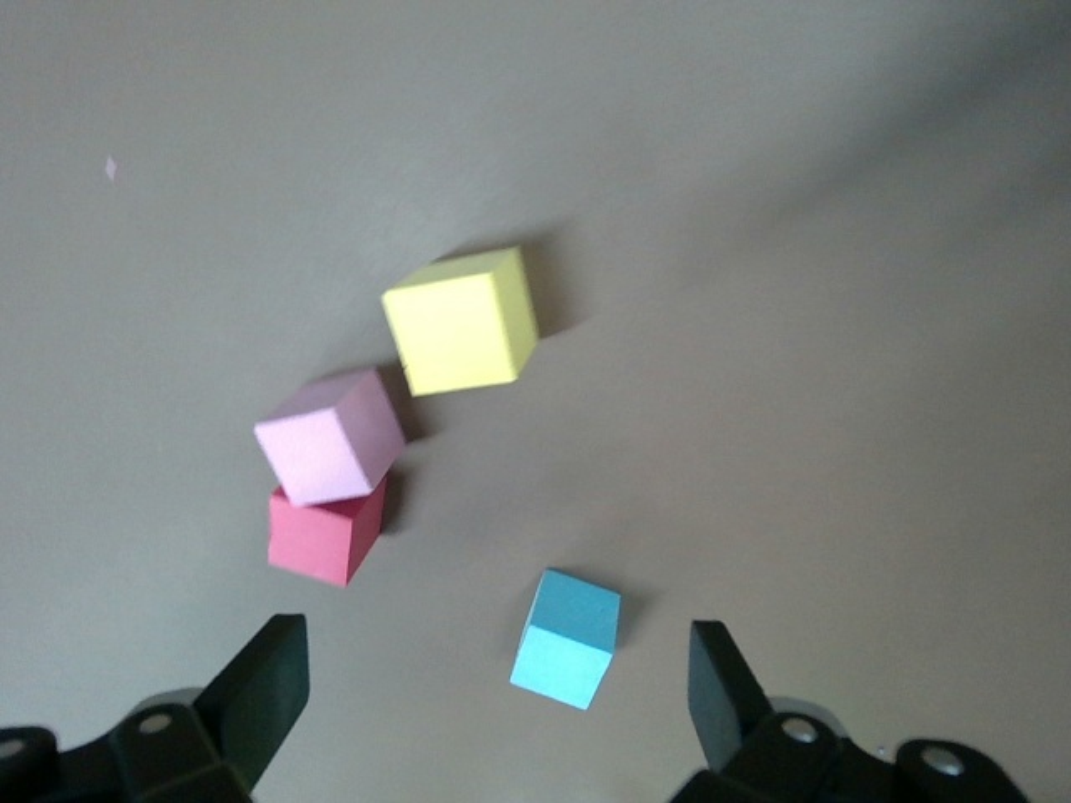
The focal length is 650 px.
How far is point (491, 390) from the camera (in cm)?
42.7
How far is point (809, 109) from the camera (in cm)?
32.3
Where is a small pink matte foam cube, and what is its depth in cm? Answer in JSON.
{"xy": [332, 439], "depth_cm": 39.0}
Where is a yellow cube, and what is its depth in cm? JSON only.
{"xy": [459, 317], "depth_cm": 33.9}
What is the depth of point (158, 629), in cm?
60.0
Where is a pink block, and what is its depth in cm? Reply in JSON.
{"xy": [322, 542], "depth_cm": 43.5}
